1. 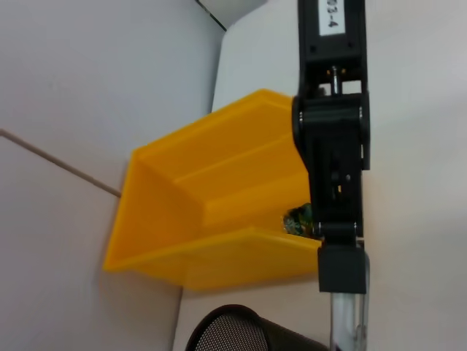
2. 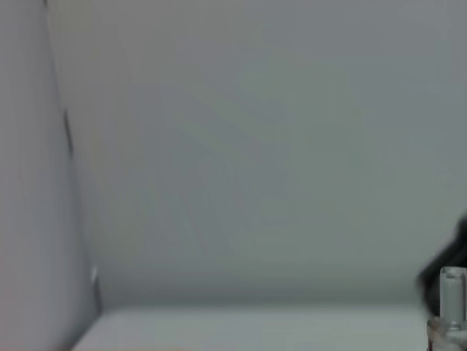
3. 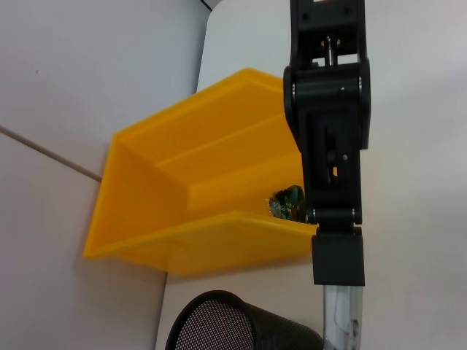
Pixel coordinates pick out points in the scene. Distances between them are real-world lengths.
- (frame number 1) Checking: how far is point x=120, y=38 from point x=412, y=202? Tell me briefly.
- Approximately 39.5 cm.
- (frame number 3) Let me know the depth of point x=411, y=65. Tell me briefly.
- 41.7 cm.
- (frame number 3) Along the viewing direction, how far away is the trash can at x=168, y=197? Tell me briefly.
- Somewhere near 50.7 cm.
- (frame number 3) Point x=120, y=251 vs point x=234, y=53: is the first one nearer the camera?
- Yep.
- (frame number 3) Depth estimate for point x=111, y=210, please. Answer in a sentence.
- I'd say 44.2 cm.
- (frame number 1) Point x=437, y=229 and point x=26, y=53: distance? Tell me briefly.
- Looks like 41.2 cm.
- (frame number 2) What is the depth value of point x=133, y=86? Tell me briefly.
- About 78.2 cm.
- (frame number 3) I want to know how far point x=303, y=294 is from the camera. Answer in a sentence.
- Its depth is about 38.6 cm.
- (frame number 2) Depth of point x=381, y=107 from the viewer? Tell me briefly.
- Depth: 73.4 cm.
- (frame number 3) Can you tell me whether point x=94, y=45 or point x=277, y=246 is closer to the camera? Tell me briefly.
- point x=277, y=246
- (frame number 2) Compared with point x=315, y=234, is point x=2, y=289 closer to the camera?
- Yep.
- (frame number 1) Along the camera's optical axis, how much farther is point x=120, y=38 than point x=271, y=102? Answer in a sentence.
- Depth difference is 16.8 cm.
